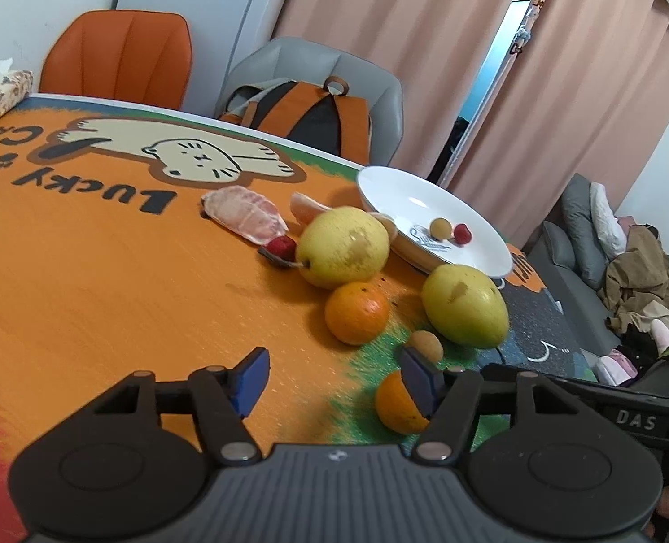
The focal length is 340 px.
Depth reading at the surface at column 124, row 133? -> Close to 33.6 cm.
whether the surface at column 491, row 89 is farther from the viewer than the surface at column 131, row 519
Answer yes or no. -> yes
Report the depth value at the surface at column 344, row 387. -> Depth: 19.6 cm.
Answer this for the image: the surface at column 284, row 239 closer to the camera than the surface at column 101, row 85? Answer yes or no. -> yes
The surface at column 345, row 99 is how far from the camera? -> The camera is 72.1 cm from the surface at column 345, row 99.
